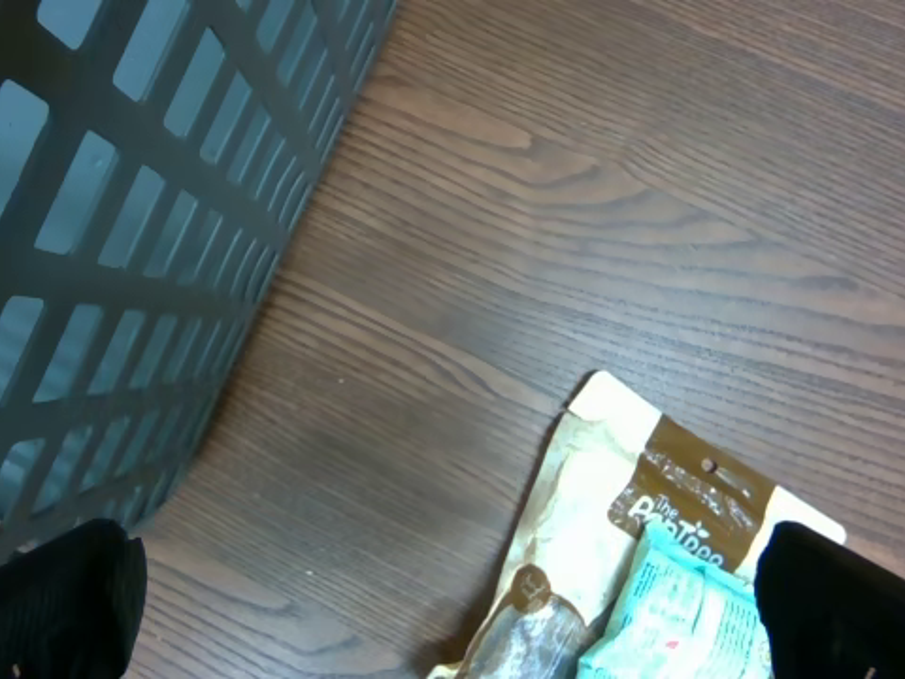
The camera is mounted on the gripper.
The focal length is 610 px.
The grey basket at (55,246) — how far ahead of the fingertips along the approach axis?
That'd be 2.5 inches.
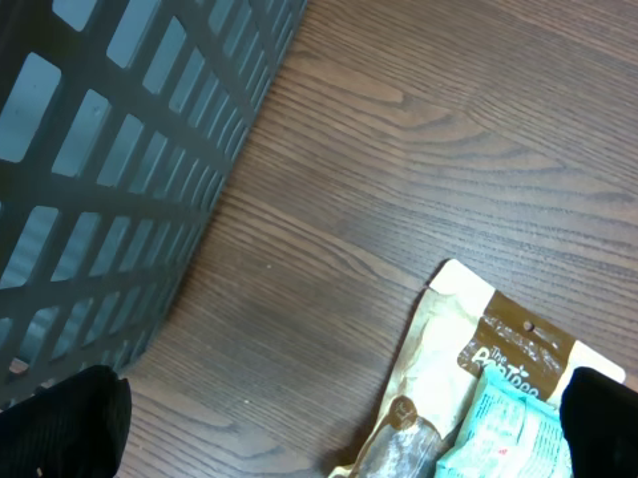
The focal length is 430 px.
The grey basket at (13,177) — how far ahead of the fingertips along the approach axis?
That'd be 1.6 inches.
